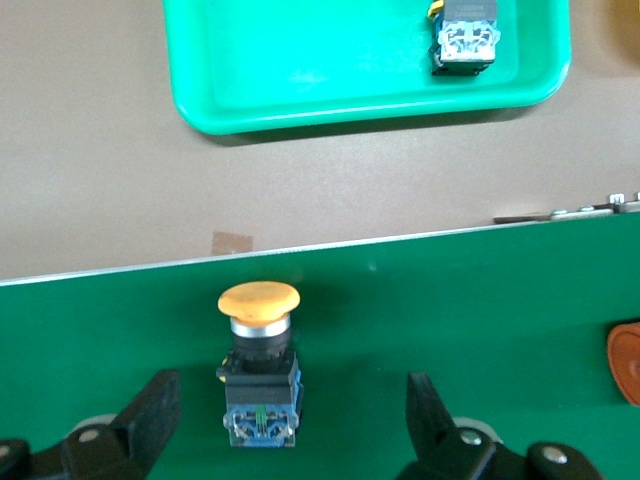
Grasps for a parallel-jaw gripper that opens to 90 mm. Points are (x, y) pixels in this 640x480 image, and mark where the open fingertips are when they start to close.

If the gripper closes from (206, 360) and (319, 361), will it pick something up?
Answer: Yes

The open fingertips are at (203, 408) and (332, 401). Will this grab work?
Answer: Yes

